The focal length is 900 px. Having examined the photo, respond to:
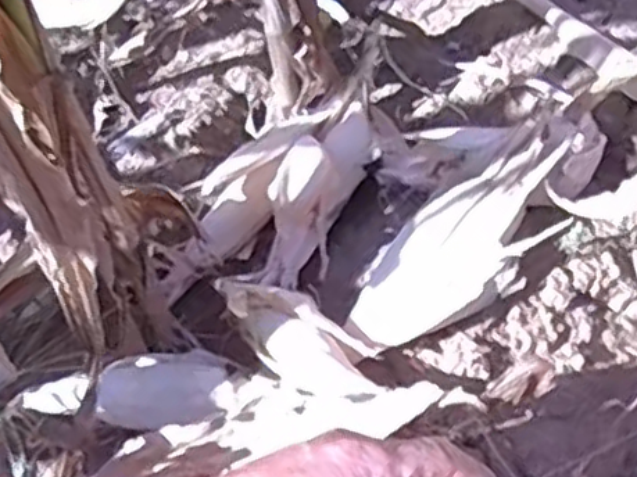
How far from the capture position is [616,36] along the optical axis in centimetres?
105.8

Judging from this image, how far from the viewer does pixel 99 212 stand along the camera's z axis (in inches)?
29.01

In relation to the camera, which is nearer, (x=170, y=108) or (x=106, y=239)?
(x=106, y=239)

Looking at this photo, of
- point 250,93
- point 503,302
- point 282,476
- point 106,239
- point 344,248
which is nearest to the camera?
point 282,476

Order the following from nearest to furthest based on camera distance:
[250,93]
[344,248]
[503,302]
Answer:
1. [503,302]
2. [344,248]
3. [250,93]

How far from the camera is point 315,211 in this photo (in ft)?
3.17

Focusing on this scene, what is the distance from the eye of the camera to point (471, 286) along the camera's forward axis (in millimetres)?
824

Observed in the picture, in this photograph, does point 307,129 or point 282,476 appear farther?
point 307,129

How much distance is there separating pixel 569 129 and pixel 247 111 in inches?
15.92

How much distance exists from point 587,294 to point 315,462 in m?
0.60

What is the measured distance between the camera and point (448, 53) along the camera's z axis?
3.721 ft

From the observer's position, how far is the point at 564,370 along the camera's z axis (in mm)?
879

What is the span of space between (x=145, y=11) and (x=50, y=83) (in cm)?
58.3

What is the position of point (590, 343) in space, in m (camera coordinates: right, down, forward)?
(0.274, 0.106, 0.899)

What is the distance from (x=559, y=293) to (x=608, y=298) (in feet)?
0.21

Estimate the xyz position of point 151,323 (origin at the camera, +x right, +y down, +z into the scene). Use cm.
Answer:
(-16.8, 8.6, 90.7)

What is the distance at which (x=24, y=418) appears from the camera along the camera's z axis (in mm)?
860

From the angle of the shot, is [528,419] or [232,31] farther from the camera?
[232,31]

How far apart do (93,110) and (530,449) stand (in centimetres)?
62.0

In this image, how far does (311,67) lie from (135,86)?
24.2 cm

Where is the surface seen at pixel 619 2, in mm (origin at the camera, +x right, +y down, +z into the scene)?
(376, -295, 1111)

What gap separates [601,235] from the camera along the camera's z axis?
905 mm

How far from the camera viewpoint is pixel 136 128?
104.7 centimetres
